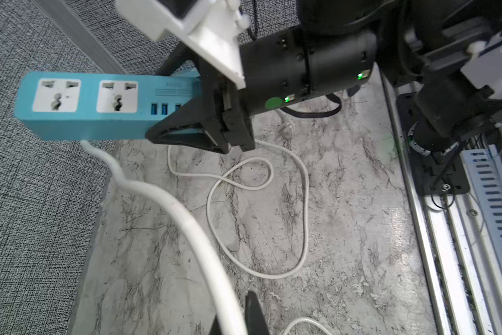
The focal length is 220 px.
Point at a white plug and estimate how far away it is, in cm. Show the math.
Pixel: (57, 94)
Endpoints: (56, 111), (57, 78)
Size in pixels = sqrt((57 - 56)^2 + (111 - 78)^2) = 33 px
Actual size ≈ 2.8 cm
Distance = focal length * actual size / size in pixels = 220 * 2.8 / 33 = 18.7 cm
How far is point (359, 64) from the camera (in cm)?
16.1
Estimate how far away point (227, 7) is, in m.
0.12
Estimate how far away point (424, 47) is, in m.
0.16
